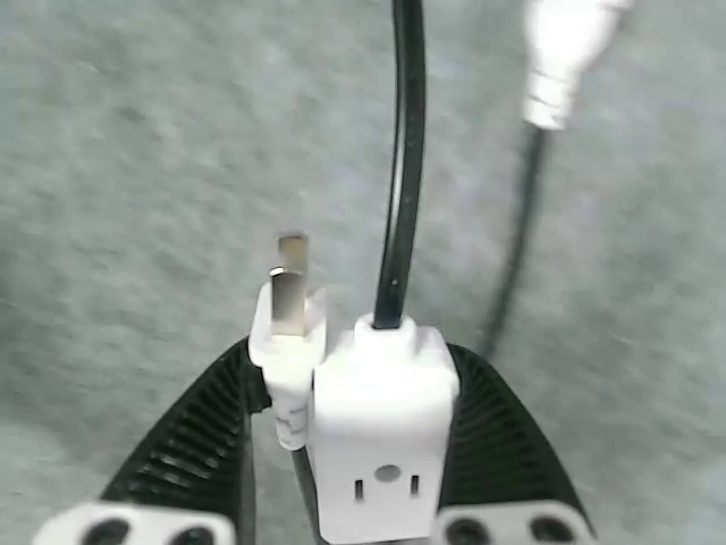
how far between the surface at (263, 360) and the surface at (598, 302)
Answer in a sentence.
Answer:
It comes to 13.2 centimeters.
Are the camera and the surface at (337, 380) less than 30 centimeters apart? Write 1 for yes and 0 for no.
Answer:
1
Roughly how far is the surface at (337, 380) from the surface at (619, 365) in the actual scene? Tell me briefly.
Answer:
Around 13.9 centimeters.
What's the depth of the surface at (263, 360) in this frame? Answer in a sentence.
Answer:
It's about 11.1 centimeters away.
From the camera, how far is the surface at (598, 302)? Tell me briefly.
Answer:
Depth: 18.9 centimeters.
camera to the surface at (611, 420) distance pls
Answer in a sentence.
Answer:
That's 21.3 centimeters.
